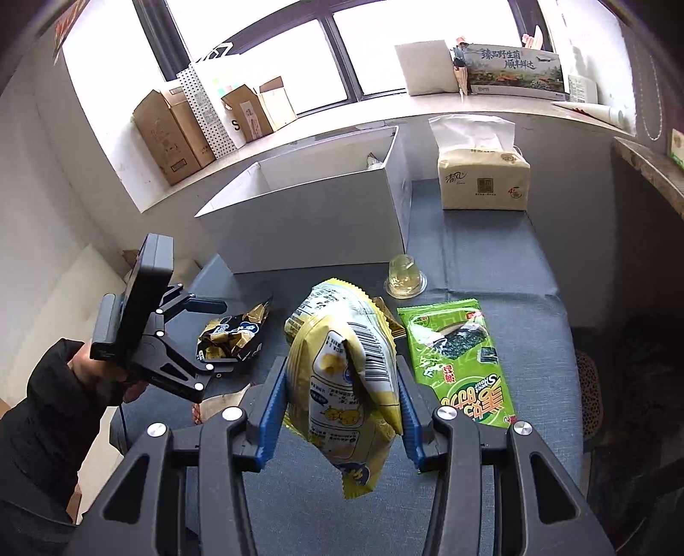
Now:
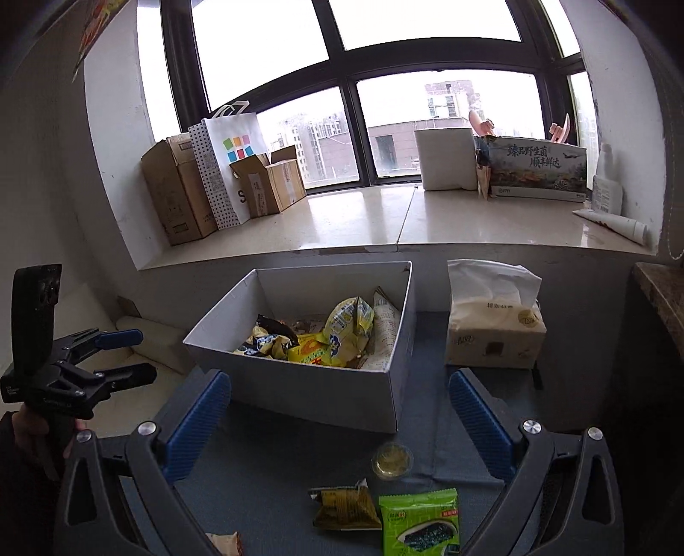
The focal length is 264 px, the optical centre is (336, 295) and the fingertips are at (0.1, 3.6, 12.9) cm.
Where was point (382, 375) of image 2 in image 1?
[379, 172]
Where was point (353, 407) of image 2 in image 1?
[359, 225]
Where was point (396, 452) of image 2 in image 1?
[408, 261]
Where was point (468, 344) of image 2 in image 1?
[460, 182]
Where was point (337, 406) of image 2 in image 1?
[344, 229]
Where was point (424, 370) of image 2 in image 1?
[425, 216]
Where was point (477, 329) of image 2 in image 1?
[465, 165]
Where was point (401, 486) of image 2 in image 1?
[419, 301]
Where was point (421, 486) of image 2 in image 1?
[439, 300]
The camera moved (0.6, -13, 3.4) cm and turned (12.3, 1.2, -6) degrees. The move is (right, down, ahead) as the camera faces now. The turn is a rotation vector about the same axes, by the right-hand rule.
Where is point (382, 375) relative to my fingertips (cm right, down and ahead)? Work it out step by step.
Same point in image 1: (379, 172)
Lens distortion: too large to triangulate
Estimated depth: about 21.6 cm
Right of the camera: about 3.9 cm
Down from the camera: about 6.8 cm
From the fingertips = (right, down, depth) - fingertips = (3.9, 6.8, 21.6) - (0.1, 3.6, 12.9) = (3.8, 3.2, 8.7) cm
Between the fingers? no
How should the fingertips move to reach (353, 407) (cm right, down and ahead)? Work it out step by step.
Same point in image 1: (359, 225)
Lens distortion: too large to triangulate
Estimated depth: about 26.2 cm
Right of the camera: about 1.8 cm
Down from the camera: about 11.8 cm
From the fingertips = (right, down, depth) - fingertips = (1.8, 11.8, 26.2) - (0.1, 3.6, 12.9) = (1.7, 8.2, 13.3) cm
Between the fingers? no
